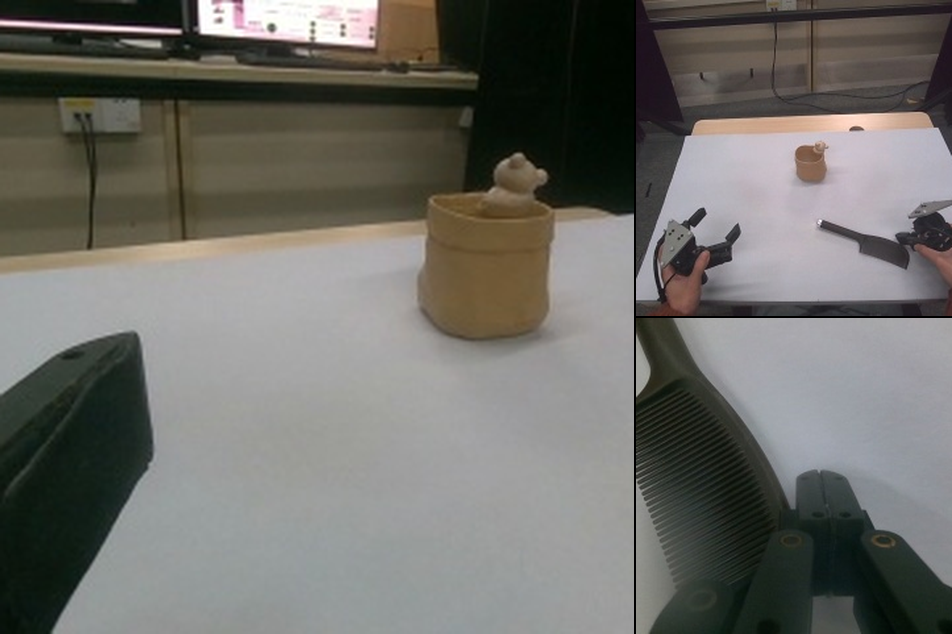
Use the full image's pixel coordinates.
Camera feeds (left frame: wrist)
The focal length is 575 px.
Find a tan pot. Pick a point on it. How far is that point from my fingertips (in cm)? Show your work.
Where the fingertips would meet: at (408, 355), depth ≈ 11.4 cm
Tan pot: at (487, 270), depth ≈ 33.3 cm
Forward = object depth - fingertip depth = 33.3 - 11.4 = 21.9 cm
Right of the fingertips ≈ 6.4 cm
Down from the fingertips ≈ -3.5 cm
Distance = √(forward² + right² + down²) = √(21.9² + 6.4² + (-3.5)²) = 23.1 cm
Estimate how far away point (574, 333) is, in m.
0.37
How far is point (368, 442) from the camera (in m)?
0.26
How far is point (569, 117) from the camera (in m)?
1.36
